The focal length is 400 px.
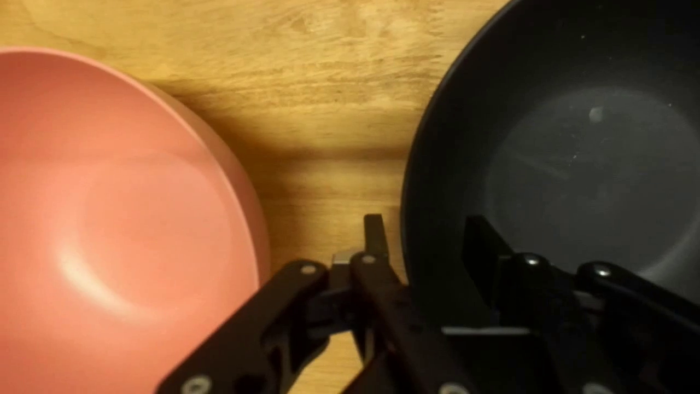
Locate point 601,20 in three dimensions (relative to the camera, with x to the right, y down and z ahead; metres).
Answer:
(0.092, -0.066, 0.148)

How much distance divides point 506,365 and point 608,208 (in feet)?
0.442

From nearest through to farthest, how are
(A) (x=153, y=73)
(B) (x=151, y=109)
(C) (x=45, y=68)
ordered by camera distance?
(C) (x=45, y=68), (B) (x=151, y=109), (A) (x=153, y=73)

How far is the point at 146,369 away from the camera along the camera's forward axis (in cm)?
21.7

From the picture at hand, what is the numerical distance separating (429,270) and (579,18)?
112mm

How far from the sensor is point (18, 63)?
0.518 feet

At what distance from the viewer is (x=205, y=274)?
0.749 ft

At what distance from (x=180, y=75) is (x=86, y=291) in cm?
13.7

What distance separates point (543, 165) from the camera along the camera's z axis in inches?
7.31

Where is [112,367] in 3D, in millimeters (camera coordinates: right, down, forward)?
(-130, 92, 218)

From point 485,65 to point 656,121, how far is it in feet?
0.279

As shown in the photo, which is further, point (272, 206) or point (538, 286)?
point (272, 206)

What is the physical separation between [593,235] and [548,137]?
0.051 m

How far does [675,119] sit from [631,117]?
16 millimetres

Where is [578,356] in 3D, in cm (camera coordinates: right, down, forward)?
(4.3, 3.0, 7.7)

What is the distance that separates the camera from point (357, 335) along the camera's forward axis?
0.122 meters

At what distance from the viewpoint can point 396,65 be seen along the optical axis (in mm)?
194

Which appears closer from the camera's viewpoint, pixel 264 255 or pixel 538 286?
pixel 538 286

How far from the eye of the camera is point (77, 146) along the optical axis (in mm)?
212

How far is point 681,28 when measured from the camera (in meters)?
0.146

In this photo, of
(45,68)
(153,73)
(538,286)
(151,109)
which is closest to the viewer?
(538,286)

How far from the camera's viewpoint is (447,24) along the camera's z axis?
0.188 meters
